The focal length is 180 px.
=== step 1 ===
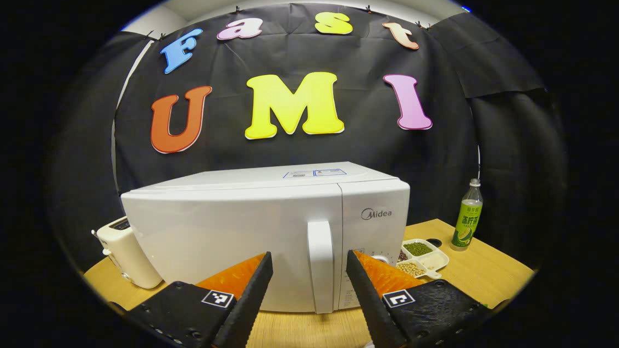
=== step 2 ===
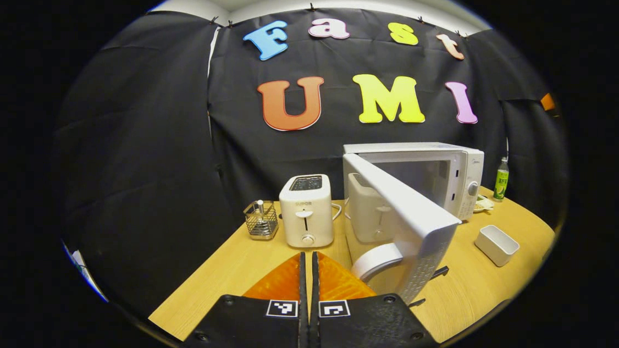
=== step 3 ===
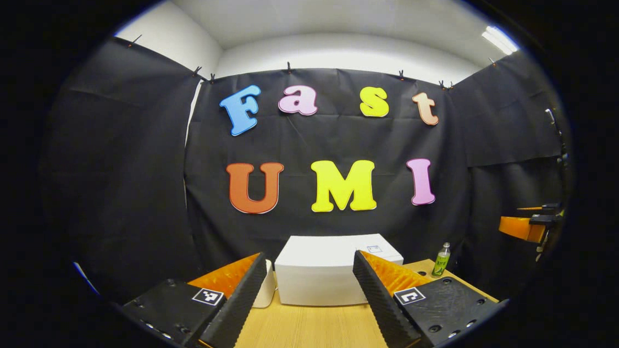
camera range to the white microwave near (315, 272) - 42.1 cm.
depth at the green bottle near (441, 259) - 47.2 cm.
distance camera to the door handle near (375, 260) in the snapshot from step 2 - 11.2 cm.
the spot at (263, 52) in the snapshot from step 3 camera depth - 104.7 cm.
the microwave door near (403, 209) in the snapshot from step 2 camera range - 10.9 cm.
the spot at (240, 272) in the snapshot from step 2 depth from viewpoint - 30.8 cm.
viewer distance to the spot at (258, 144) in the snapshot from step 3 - 89.0 cm.
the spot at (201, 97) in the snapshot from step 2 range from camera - 62.1 cm.
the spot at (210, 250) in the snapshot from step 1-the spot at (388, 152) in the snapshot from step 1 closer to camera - The spot at (210, 250) in the snapshot from step 1.
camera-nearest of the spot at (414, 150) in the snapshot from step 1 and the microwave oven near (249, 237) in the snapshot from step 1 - The microwave oven near (249, 237) in the snapshot from step 1.
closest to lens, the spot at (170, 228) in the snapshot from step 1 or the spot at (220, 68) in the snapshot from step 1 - The spot at (170, 228) in the snapshot from step 1.
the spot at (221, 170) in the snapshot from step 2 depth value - 75.1 cm.
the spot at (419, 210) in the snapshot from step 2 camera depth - 10.1 cm.
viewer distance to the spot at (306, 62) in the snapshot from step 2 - 69.1 cm.
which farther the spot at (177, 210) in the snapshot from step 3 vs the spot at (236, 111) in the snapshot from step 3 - The spot at (236, 111) in the snapshot from step 3.
